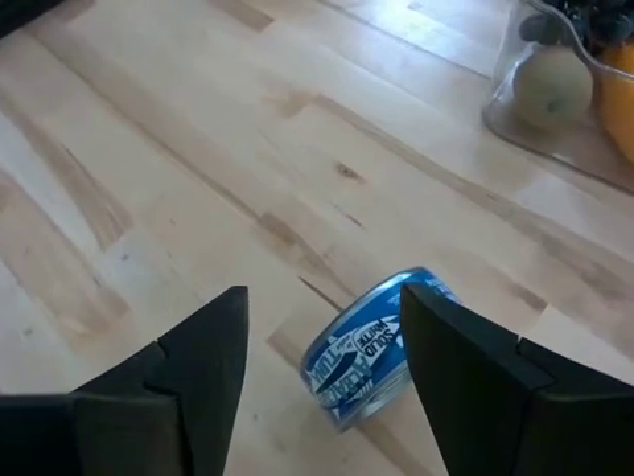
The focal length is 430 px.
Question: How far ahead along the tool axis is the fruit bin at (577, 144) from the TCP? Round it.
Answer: 21 cm.

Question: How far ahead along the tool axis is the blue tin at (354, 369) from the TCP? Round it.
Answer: 5 cm.

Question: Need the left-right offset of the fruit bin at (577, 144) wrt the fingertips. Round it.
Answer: 19 cm to the right.

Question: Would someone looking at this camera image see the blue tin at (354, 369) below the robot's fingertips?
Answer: Yes.

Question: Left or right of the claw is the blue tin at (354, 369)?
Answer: Right.

